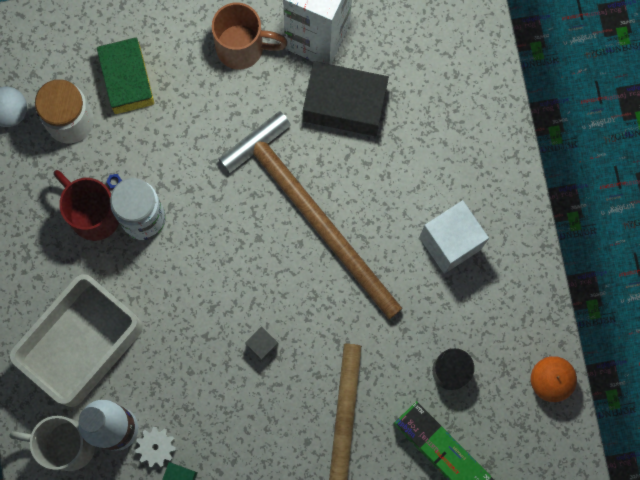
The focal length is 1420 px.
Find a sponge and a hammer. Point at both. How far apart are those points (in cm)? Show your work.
Sponge: pixel (125, 75), depth ≈ 198.5 cm
Hammer: pixel (307, 206), depth ≈ 197.0 cm
Offset across the image ≈ 31.4 cm
Depth offset = 198.5 - 197.0 = 1.5 cm
Total distance = √(offset across the image² + depth offset²) = √(31.4² + 1.5²) = 31.4 cm
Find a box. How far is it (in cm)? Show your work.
Location: (344, 98)
Opposite edges: (307, 91), (382, 106)
Span in pixels = √((382 - 307)² + (106 - 91)²) = 76 px
Actual span ≈ 10.5 cm
Depth = focal length · actual span / span in pixels = 1420 · 10.5 / 76 = 196.2 cm
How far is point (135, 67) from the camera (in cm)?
198.7
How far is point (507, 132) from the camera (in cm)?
201.8
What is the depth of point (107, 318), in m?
1.961
